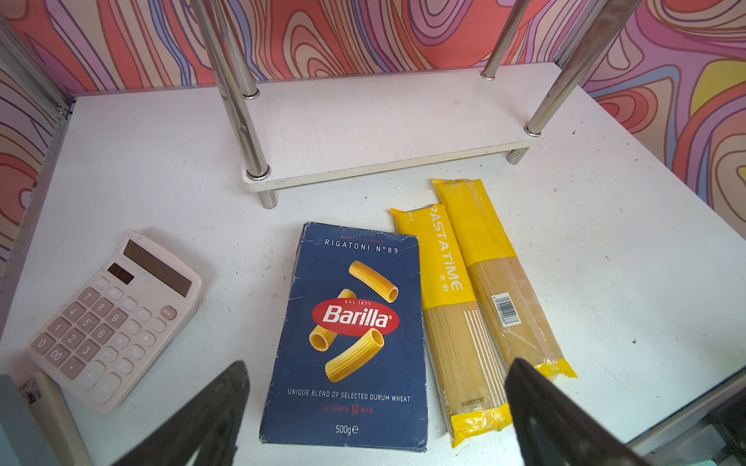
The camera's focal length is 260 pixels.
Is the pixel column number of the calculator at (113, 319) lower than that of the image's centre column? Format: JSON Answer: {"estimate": "yes"}
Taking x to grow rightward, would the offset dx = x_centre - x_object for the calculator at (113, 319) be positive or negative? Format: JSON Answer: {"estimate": "positive"}
